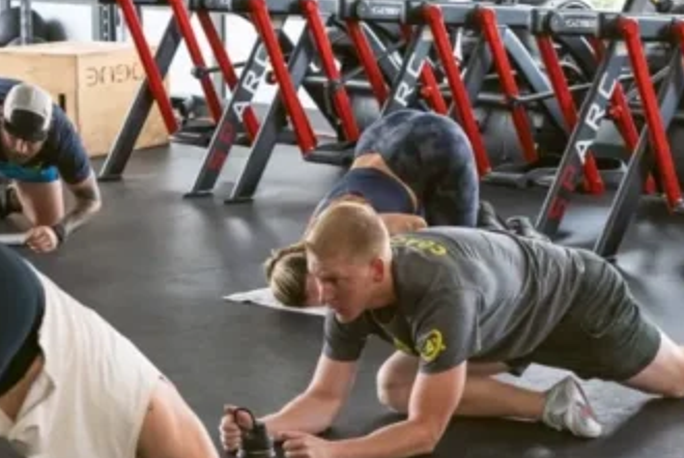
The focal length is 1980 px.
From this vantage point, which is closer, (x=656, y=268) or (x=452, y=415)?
(x=452, y=415)

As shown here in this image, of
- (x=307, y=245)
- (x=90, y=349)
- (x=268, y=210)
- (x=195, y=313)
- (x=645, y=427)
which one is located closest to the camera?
(x=90, y=349)

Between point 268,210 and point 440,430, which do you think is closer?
point 440,430

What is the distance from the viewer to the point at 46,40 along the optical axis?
12.0m

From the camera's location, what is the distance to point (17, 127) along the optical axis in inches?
244

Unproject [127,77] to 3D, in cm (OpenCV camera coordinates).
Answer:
(-108, -76, 1004)

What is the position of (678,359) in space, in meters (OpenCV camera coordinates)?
(0.87, 0.34, 5.10)

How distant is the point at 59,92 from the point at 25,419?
286 inches

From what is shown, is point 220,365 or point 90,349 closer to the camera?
point 90,349

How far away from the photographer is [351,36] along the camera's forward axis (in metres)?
8.71

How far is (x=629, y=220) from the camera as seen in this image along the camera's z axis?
712 cm

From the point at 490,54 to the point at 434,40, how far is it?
0.85 ft

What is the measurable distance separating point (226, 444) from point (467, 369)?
0.98 meters

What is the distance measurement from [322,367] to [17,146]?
2074 mm

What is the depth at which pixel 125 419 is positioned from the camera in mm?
2560

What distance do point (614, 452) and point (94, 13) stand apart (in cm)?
736

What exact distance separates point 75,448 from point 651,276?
14.8 ft

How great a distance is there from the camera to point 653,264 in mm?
7045

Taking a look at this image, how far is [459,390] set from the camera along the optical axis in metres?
4.42

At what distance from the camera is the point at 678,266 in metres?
7.02

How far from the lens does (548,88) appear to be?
860cm

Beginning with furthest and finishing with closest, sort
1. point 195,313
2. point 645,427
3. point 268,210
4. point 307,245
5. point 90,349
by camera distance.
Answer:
point 268,210 → point 195,313 → point 645,427 → point 307,245 → point 90,349

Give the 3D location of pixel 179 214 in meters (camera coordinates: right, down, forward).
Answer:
(-0.67, -0.06, 8.16)
